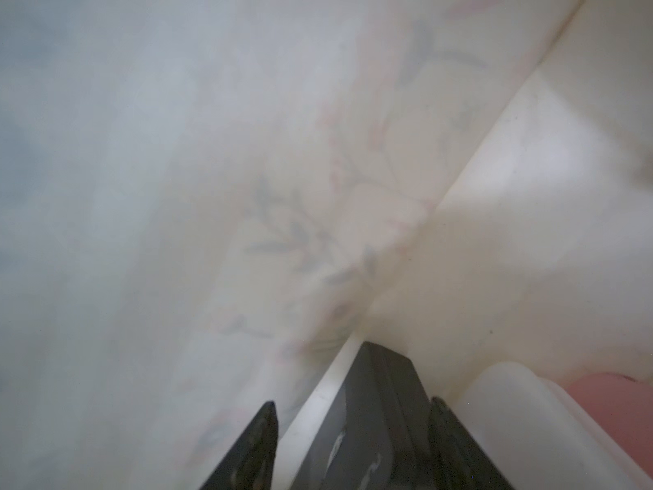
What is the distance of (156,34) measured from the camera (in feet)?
0.227

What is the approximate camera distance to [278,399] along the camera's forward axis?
0.495ft

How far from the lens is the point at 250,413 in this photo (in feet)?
0.500

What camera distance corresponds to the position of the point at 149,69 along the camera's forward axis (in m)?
0.072

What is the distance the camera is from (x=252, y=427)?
3.13 inches

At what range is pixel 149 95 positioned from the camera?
74 mm

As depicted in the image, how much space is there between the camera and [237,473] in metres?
0.065
